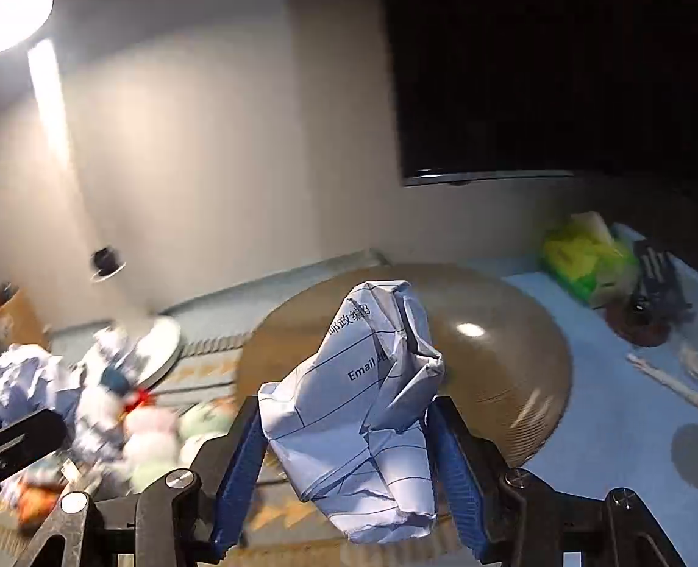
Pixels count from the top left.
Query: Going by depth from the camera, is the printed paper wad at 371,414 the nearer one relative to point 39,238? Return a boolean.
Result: true
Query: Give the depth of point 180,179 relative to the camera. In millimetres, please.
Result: About 429mm from the camera.
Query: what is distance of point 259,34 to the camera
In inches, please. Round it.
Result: 14in, roughly.
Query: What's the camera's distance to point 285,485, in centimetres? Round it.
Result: Approximately 27cm.
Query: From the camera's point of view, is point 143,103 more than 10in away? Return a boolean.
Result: true
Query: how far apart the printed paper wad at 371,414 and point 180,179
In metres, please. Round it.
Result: Best guess: 0.43m.
